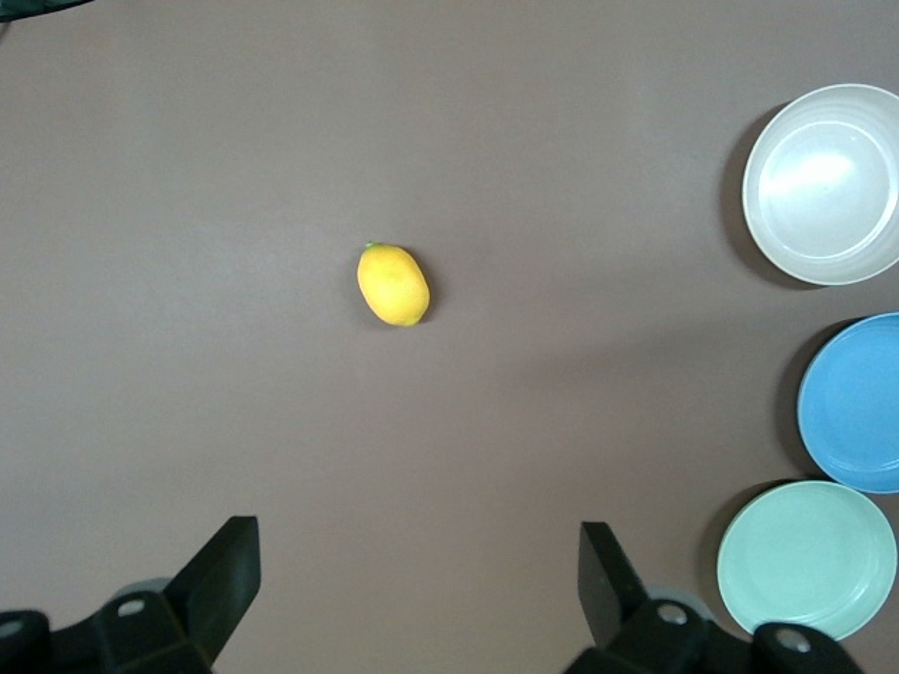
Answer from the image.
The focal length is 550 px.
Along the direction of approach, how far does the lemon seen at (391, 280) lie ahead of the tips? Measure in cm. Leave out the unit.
36.9
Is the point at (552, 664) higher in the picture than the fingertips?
no
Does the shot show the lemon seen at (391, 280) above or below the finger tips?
above
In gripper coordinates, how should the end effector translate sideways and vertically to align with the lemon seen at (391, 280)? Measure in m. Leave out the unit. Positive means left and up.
+0.051, +0.091
